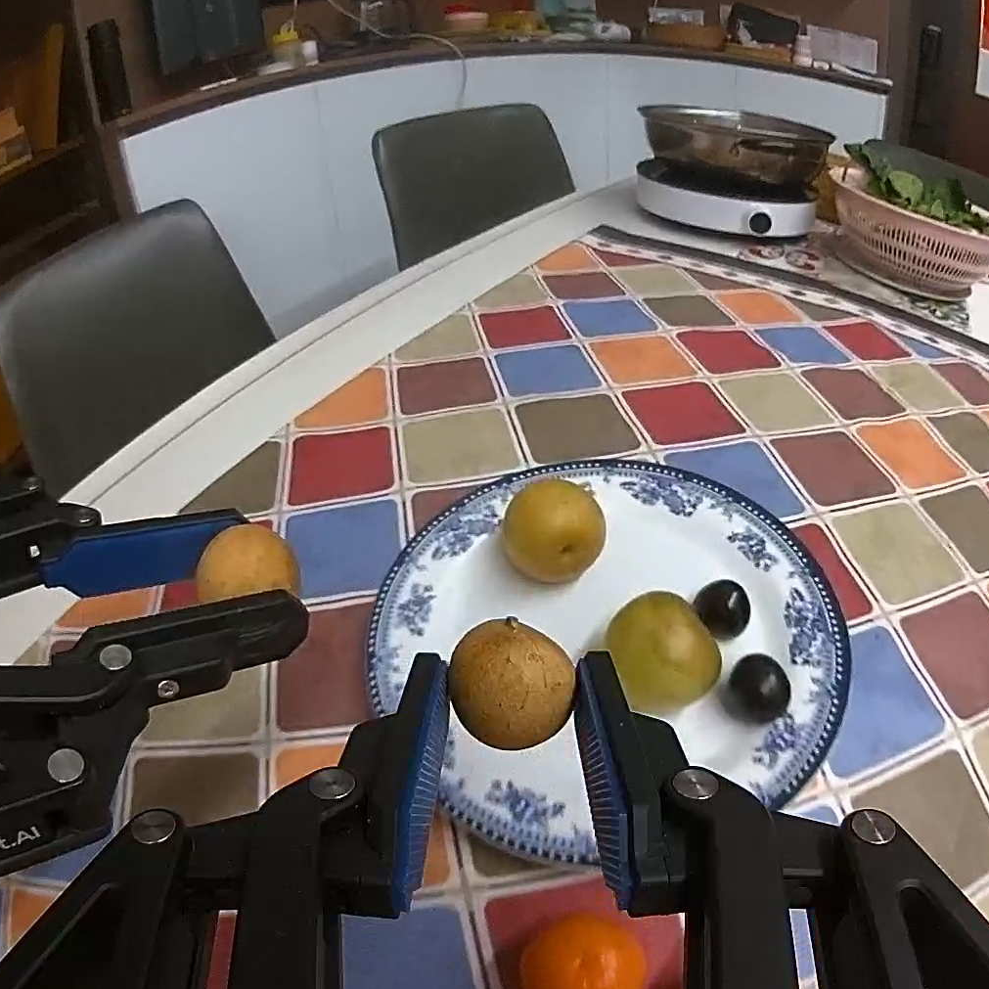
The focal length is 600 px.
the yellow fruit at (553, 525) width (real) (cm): 4.7
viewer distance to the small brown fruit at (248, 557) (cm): 13.7
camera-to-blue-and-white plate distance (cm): 30.7
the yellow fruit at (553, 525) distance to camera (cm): 26.7
